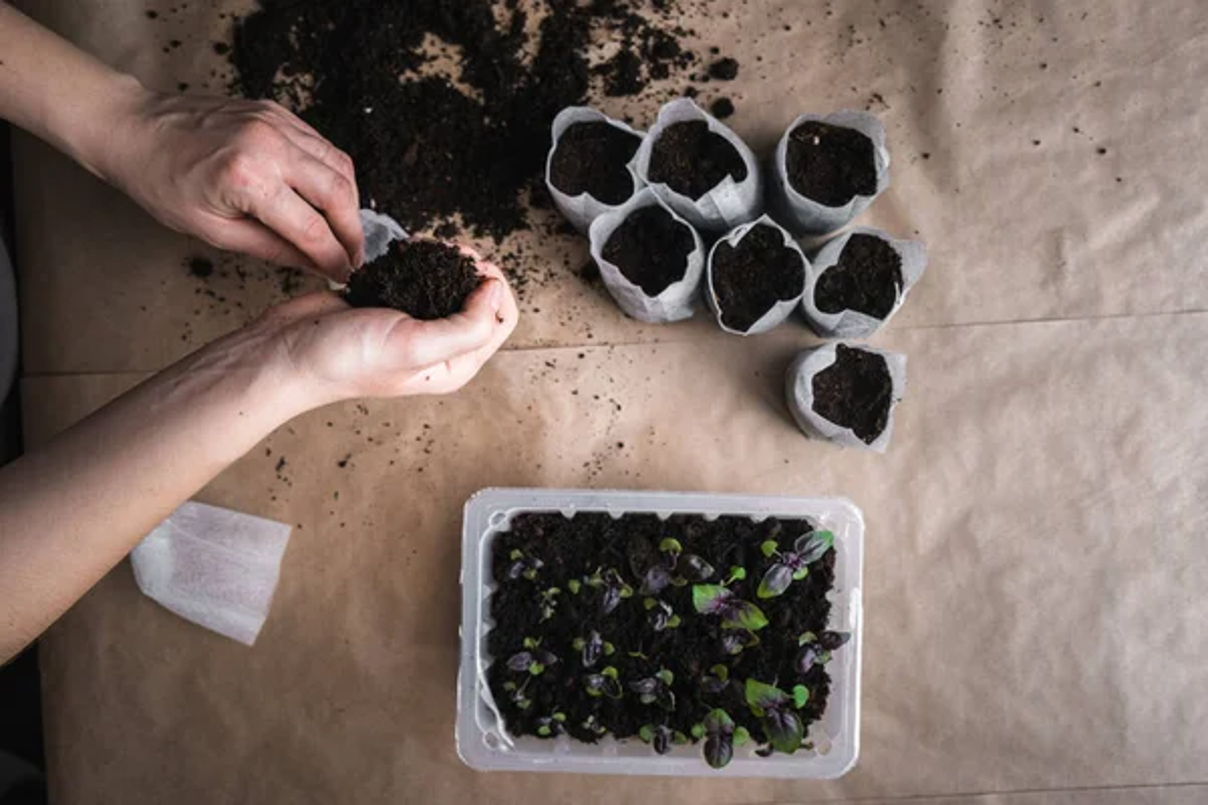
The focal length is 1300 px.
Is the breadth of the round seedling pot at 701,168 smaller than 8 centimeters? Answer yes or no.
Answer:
yes
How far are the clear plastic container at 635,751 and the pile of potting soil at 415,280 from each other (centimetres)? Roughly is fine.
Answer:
about 30 centimeters
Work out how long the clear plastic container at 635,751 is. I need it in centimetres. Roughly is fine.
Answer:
about 23 centimeters
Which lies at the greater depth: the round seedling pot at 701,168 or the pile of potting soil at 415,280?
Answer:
the round seedling pot
